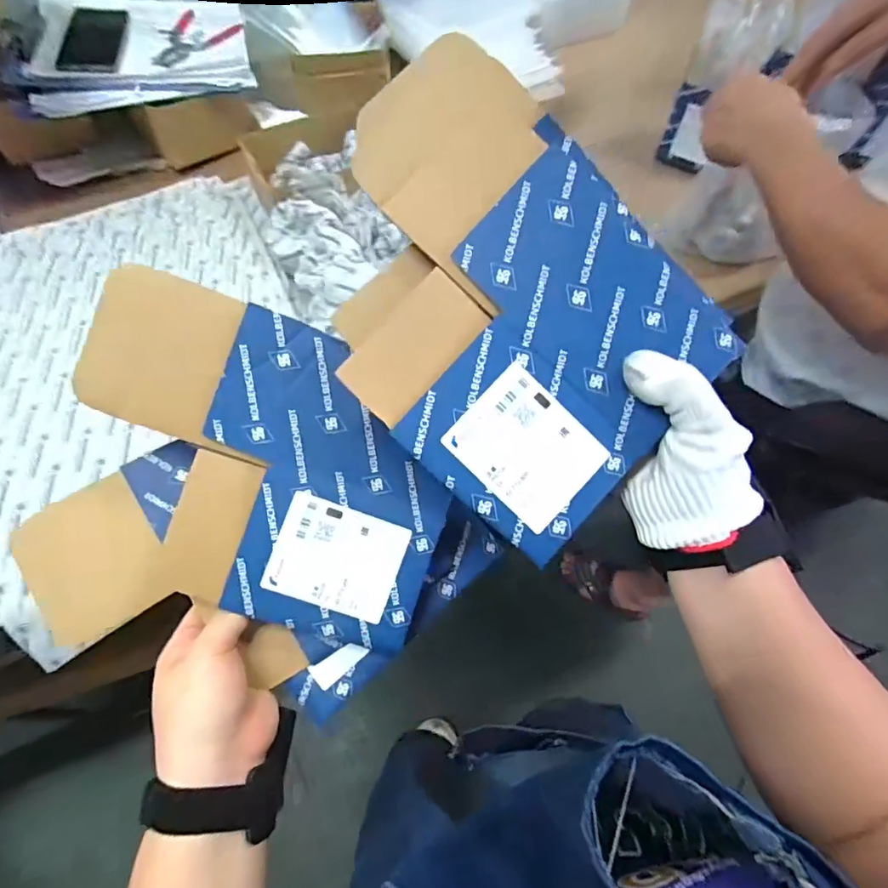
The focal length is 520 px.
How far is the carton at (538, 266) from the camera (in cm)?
28.1
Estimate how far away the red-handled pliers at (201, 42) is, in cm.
79.2
